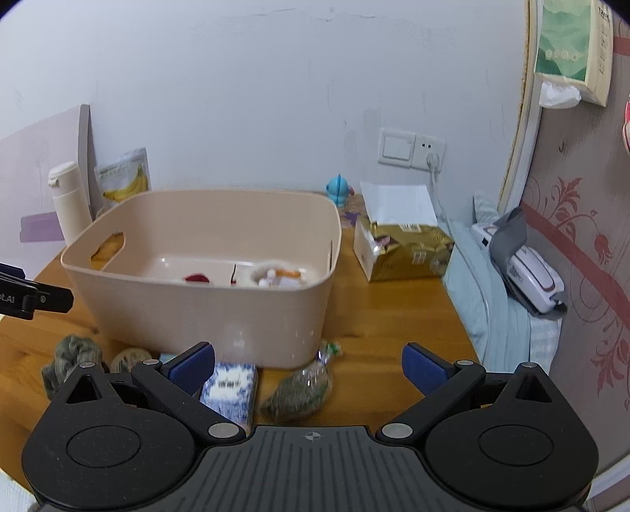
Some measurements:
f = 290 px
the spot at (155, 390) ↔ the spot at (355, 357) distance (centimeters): 26.3
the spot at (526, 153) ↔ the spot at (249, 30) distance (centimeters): 76.2
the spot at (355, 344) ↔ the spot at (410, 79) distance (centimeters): 61.2
